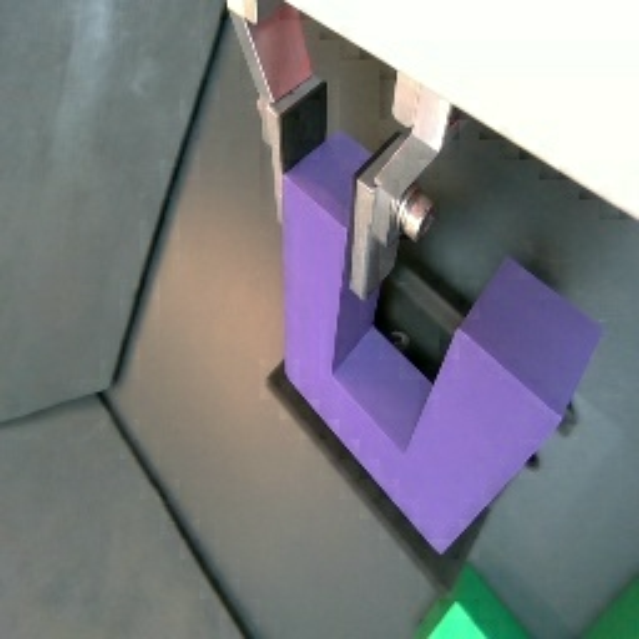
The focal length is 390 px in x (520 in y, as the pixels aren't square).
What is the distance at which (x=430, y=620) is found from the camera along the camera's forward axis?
0.204 m

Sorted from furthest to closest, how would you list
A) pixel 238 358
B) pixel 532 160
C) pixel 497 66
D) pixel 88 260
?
pixel 88 260, pixel 238 358, pixel 532 160, pixel 497 66

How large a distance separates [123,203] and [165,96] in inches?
2.69

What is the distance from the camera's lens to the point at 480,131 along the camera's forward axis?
7.58 inches

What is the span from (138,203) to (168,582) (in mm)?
217

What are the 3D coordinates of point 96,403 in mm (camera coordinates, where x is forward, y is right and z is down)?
(351, -197, 57)

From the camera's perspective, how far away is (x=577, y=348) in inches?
4.17

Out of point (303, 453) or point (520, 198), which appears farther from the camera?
point (303, 453)

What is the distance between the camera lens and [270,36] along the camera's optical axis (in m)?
0.119

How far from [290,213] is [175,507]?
0.251 m

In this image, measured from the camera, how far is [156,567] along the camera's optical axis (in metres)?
0.296

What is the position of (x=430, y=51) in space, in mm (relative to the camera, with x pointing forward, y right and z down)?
(74, 23, -38)

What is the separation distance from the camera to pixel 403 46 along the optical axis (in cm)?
7.7

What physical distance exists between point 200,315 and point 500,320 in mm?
230

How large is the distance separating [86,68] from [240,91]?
0.342ft

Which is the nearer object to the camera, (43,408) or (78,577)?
(78,577)

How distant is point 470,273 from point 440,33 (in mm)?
141

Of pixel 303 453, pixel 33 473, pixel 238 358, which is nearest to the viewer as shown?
pixel 303 453

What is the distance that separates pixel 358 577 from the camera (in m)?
0.239

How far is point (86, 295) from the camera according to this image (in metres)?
0.312

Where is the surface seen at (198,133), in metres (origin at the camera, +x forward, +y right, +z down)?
(0.285, -0.084, -0.102)

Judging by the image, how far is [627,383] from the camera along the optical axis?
0.169 meters

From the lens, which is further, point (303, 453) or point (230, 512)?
point (230, 512)
